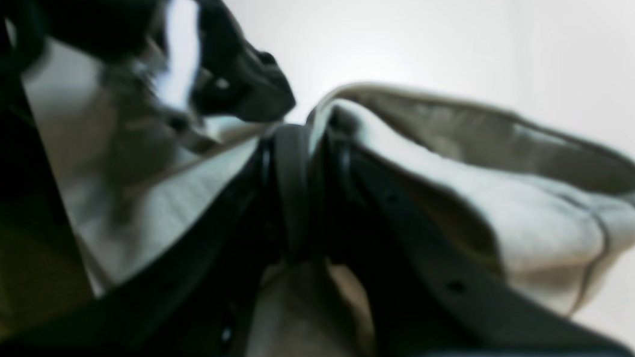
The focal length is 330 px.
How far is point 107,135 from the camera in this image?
205 mm

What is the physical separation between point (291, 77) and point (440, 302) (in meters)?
0.210

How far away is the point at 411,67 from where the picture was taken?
25.9 cm

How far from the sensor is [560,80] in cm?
28.9

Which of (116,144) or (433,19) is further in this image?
(433,19)

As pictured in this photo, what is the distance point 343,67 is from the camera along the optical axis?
24.8 centimetres

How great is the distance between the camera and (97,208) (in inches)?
7.56

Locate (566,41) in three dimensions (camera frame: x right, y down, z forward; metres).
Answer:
(0.230, -0.127, 0.303)

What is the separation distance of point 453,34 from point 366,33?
7.8cm

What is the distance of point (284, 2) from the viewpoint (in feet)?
0.820

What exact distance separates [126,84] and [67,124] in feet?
0.143

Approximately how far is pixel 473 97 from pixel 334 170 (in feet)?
0.710

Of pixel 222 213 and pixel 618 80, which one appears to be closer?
pixel 222 213

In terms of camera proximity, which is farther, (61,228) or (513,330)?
(61,228)

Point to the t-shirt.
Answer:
(529, 209)

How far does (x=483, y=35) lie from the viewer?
11.14 inches

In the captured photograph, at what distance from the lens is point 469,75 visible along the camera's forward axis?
269 mm

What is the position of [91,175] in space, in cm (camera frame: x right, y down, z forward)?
(-13.8, -0.2, 19.8)
